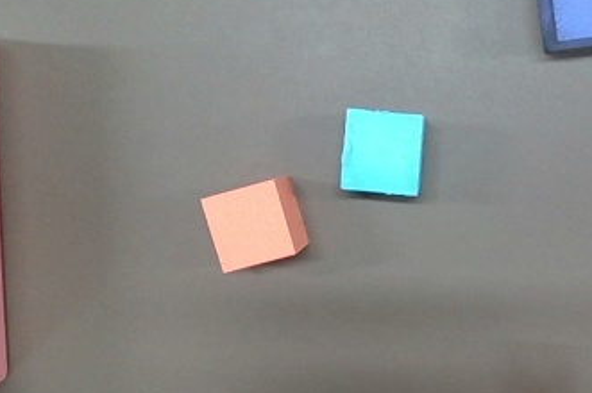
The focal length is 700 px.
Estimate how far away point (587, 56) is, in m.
0.557
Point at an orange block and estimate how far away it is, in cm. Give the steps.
Pixel: (256, 222)
Edge pixels: (245, 186), (266, 262)
Apparent span = sqrt((266 - 245)**2 + (262 - 186)**2) = 79 px
Real span ~ 6.0 cm
Distance = focal length * real span / apparent span = 700 * 6.0 / 79 = 53.2 cm
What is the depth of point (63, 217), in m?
0.595
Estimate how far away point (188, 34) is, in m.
0.568
